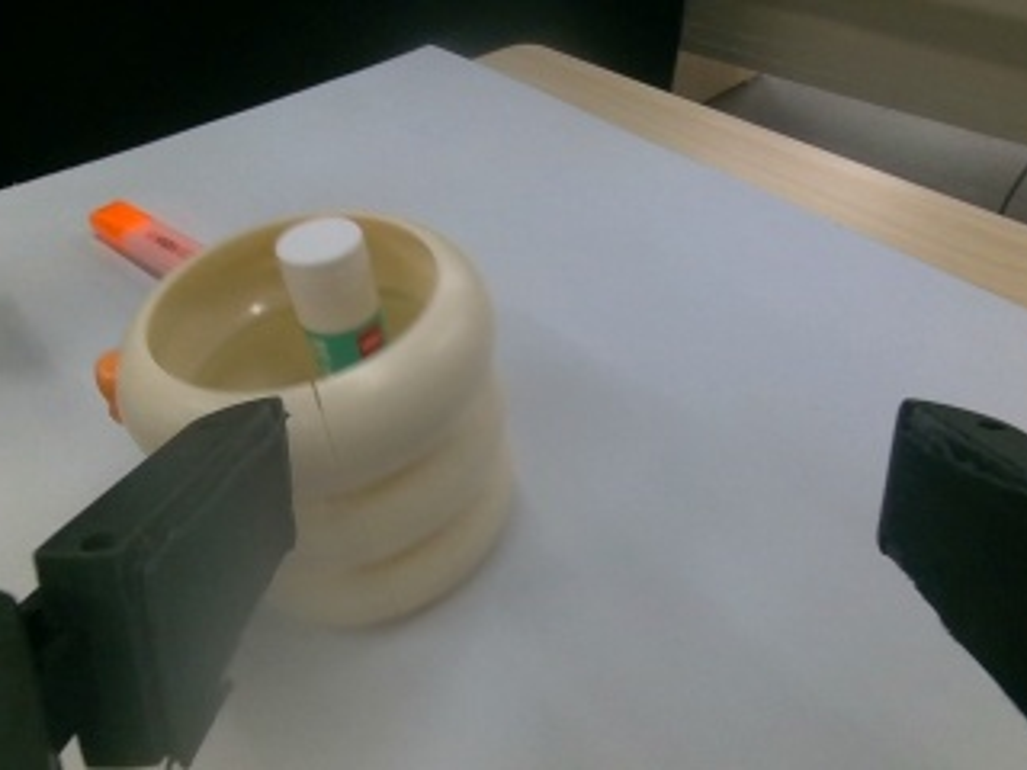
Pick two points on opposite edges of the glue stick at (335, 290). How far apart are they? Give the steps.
Real size ≈ 2.3 cm
Opposite edges: (292, 306), (374, 278)
Apparent size = √((374 − 292)² + (306 − 278)²) = 87 px
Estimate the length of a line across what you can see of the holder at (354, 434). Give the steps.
Real size ≈ 12.4 cm
Opposite edges: (213, 249), (483, 554)
Apparent size = √((483 − 213)² + (554 − 249)²) = 407 px
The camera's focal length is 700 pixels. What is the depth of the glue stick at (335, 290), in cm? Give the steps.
Distance = focal length × real size / apparent size = 700 × 2.3 / 87 = 18.5 cm
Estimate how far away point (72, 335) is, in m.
0.341
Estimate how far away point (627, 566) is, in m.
0.229
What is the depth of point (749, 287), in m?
0.326
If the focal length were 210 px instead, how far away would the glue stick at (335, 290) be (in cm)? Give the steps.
Distance = focal length × real size / apparent size = 210 × 2.3 / 87 = 5.6 cm
